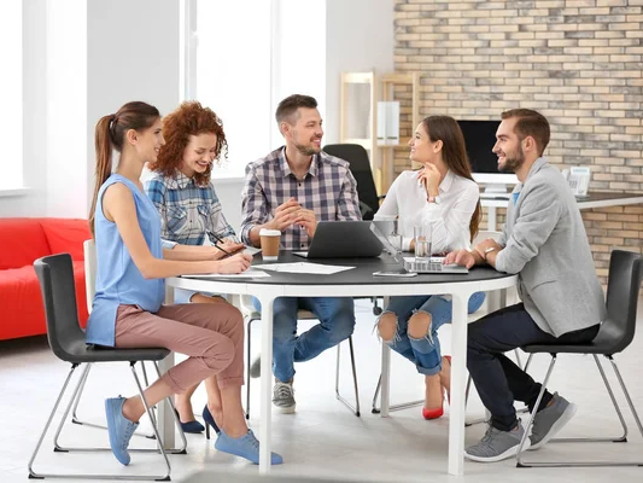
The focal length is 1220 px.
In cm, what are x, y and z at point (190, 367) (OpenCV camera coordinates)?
(-42, 40, 388)

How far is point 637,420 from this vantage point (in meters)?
4.21

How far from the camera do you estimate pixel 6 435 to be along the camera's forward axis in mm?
4459

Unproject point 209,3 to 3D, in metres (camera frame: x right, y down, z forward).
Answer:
(-0.77, -1.63, 8.30)

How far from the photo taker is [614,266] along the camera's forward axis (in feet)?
13.9

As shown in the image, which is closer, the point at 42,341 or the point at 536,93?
the point at 42,341

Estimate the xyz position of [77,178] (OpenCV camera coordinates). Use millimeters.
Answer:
(-1413, -367, 7056)

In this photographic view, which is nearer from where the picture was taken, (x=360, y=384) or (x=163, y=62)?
(x=360, y=384)

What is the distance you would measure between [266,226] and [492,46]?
16.2ft

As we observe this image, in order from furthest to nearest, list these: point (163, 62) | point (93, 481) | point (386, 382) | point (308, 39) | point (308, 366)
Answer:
point (308, 39)
point (163, 62)
point (308, 366)
point (386, 382)
point (93, 481)

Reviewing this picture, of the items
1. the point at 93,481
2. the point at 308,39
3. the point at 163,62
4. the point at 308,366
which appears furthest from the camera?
the point at 308,39

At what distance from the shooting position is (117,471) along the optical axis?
3.99 metres

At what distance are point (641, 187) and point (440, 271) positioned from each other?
5006mm

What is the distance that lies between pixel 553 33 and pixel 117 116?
5.48m

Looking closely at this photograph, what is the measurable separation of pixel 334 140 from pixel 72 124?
246 cm

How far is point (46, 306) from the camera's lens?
151 inches

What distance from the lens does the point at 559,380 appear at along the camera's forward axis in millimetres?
5576

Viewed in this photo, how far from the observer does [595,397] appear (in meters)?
5.20

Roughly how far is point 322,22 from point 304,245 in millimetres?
4129

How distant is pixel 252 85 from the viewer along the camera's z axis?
8.74m

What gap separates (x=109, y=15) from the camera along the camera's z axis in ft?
22.9

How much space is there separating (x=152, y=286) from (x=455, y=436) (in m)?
1.10

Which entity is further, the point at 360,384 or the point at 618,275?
the point at 360,384
